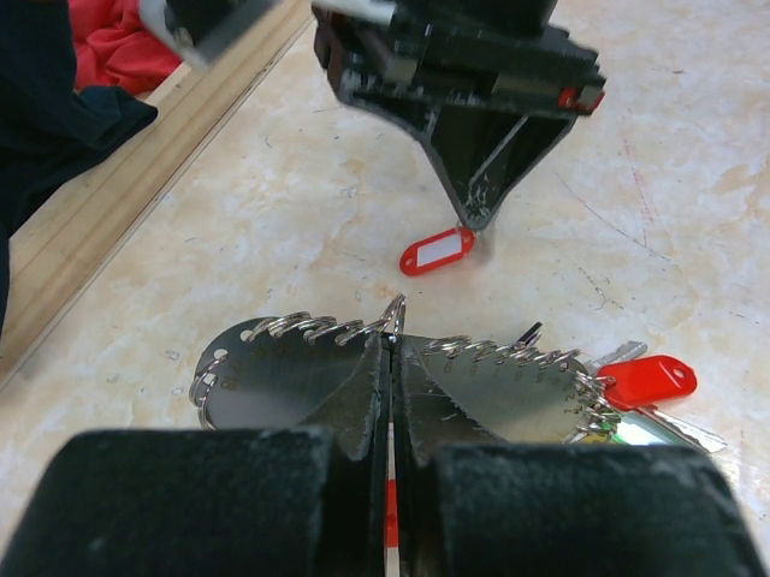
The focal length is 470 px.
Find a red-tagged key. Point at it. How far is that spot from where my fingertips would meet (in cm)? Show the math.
Where the fingertips would meet: at (394, 349), depth ≈ 14.9 cm
Red-tagged key: at (645, 381), depth ≈ 20.7 cm
Forward = object depth - fingertip depth = 20.7 - 14.9 = 5.8 cm
Right of the fingertips ≈ 11.2 cm
Down from the fingertips ≈ 2.2 cm
Total distance = √(forward² + right² + down²) = √(5.8² + 11.2² + 2.2²) = 12.8 cm
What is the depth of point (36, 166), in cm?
29.3
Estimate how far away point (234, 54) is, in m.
0.389
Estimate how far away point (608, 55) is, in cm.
35.1
